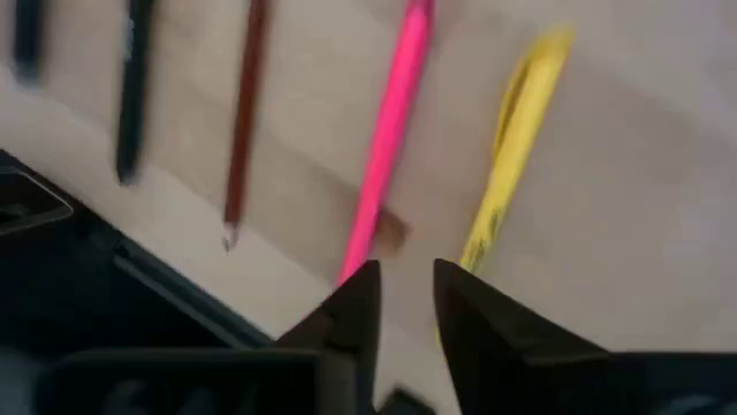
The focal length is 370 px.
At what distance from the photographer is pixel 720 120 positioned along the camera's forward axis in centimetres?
13.2

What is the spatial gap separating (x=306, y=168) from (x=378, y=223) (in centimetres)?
3.8

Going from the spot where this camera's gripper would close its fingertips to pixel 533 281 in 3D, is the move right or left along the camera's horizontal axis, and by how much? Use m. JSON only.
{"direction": "right", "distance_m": 0.056}

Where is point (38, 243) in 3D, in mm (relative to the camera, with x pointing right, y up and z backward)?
(-152, -16, -170)

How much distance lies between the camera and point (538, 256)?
0.152 metres

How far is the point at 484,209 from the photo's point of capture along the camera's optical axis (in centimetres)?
14.8

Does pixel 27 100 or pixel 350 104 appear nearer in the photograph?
pixel 350 104

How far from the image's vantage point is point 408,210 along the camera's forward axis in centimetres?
15.6

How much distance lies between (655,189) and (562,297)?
5.4cm

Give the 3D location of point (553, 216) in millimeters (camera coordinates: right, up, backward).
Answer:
(72, -3, -148)

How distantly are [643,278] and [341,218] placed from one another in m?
0.123

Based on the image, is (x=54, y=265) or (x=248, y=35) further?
(x=54, y=265)

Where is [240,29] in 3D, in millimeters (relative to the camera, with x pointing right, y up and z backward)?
(-54, 73, -153)

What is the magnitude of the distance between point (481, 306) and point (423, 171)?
8.4cm

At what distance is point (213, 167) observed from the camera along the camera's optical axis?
0.166 meters

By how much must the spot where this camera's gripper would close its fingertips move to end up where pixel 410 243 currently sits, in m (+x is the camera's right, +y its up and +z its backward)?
(0.006, 0.004, -0.050)

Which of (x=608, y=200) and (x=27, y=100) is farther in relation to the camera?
(x=27, y=100)

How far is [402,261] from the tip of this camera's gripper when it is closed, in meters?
0.052

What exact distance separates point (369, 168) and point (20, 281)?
17.1 centimetres

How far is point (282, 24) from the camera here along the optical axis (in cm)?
15.0

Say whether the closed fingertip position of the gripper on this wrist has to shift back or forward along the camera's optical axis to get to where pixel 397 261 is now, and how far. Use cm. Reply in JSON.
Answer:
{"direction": "forward", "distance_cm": 5.2}

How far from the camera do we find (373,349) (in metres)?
0.081

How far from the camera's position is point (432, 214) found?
15.5cm

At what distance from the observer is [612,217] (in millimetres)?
144

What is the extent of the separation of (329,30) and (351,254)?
0.091 m
